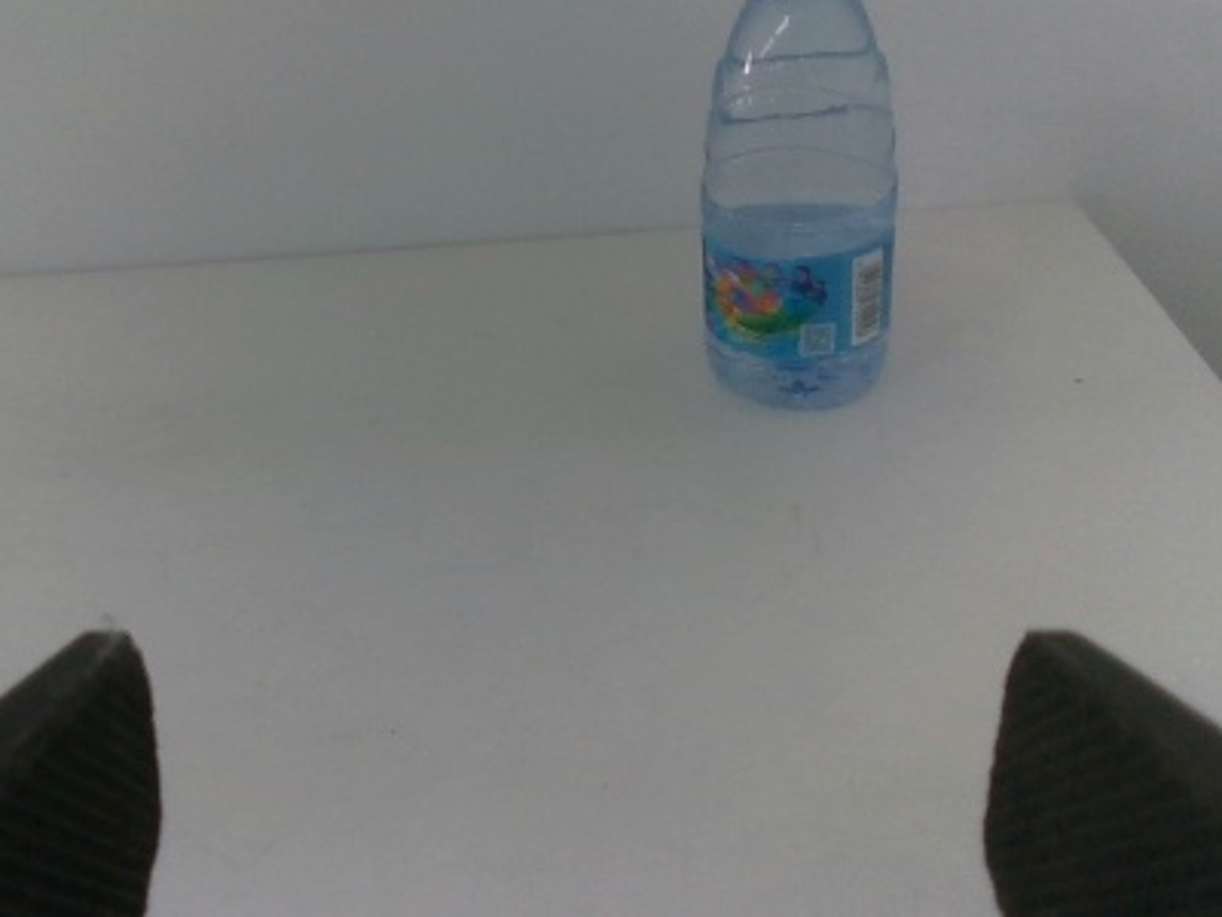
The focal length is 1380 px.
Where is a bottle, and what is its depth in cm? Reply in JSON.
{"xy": [795, 187], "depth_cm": 45.2}
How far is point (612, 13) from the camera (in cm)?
59.1
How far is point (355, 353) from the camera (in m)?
0.56
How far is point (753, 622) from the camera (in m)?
0.39
